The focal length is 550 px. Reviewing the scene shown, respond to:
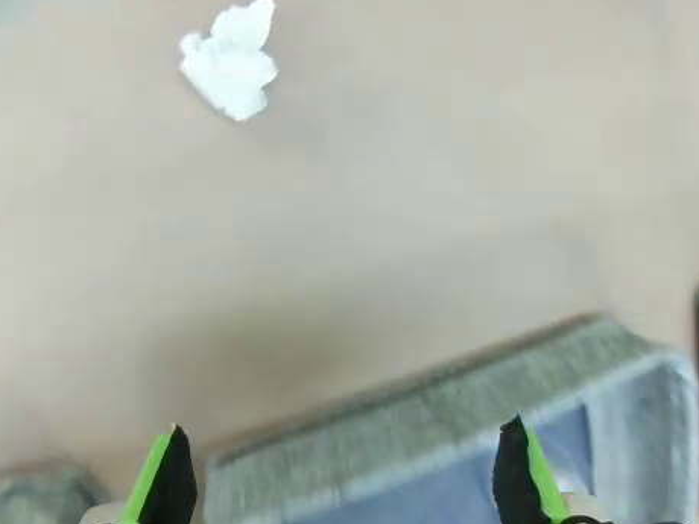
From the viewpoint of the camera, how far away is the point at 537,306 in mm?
335

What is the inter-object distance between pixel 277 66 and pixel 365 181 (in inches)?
3.28

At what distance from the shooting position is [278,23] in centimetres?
29.8

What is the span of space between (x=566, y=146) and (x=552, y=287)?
0.091 m

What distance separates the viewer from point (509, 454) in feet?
0.421

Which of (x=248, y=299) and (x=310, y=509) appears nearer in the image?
(x=310, y=509)

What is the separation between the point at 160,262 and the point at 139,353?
2.13 inches

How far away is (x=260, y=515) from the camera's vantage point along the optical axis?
0.221 metres

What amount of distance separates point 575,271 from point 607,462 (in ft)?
0.458

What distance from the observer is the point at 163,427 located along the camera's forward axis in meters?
0.300

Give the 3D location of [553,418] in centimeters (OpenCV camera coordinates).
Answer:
(13.5, 10.0, 33.4)

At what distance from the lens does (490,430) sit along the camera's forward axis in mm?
241

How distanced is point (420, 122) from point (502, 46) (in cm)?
7.8

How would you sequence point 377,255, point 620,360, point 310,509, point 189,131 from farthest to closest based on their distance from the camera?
point 377,255
point 189,131
point 620,360
point 310,509

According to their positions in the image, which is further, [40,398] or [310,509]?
[40,398]

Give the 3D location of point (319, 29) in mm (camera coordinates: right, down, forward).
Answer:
(-16, -136, 302)

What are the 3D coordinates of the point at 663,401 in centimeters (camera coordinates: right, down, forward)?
(19.8, 8.4, 29.9)

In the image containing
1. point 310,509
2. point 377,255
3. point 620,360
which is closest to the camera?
point 310,509

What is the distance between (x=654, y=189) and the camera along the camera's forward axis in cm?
34.7

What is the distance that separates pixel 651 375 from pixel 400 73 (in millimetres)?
240

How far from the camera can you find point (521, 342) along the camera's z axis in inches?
13.16

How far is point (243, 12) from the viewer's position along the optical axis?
269 millimetres
